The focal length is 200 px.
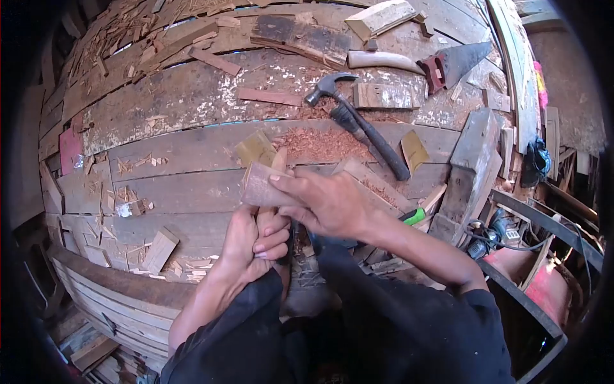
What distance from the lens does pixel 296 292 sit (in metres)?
0.529

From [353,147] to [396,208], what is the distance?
0.618 feet

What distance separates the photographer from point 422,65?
38.4 cm

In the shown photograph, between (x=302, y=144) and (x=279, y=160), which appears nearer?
(x=279, y=160)

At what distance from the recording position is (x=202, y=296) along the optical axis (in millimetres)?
221

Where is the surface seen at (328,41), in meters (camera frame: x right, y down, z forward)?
(0.037, -0.330, 0.342)

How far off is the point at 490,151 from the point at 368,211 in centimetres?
48.9

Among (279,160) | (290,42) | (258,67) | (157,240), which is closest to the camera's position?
(279,160)

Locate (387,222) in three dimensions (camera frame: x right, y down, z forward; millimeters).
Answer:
(115, 49, 281)

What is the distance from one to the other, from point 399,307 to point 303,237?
0.369 meters

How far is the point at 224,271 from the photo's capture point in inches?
8.76

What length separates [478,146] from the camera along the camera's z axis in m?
0.397

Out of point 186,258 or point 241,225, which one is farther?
point 186,258

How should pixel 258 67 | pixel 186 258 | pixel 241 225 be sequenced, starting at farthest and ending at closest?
pixel 186 258, pixel 258 67, pixel 241 225

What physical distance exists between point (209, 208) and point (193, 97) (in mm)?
279

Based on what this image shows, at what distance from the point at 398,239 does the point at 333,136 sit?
272mm

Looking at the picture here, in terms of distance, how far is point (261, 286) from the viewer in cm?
26.7

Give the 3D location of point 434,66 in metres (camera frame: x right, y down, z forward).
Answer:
(0.331, -0.335, 0.374)

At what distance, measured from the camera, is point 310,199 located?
0.231 m

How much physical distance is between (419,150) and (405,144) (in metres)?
0.051

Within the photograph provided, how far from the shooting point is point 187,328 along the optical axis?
215 millimetres

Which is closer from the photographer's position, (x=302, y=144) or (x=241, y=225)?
(x=241, y=225)

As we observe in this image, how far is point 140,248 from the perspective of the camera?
440 millimetres
